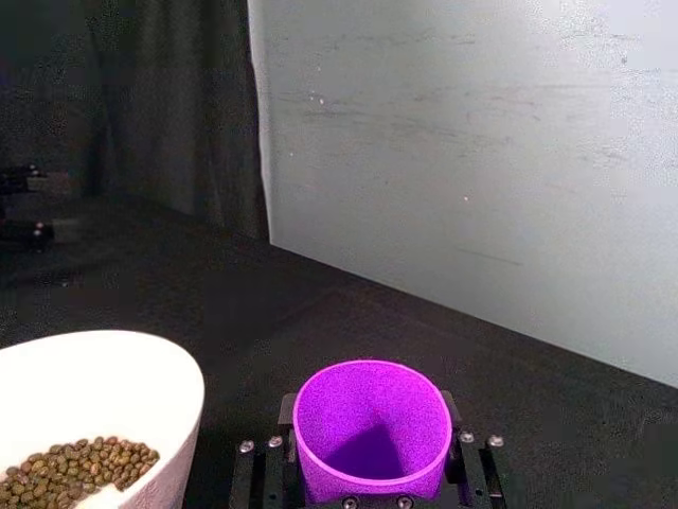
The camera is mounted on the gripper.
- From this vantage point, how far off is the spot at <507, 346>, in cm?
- Approximately 36.0 cm.
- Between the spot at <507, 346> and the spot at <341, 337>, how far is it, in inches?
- Around 5.7 in.
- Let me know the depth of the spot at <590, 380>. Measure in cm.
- Depth: 32.1 cm.
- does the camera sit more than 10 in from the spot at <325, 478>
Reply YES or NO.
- NO
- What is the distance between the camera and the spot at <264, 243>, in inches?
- Maybe 22.6 in.
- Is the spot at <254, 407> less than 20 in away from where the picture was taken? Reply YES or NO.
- YES
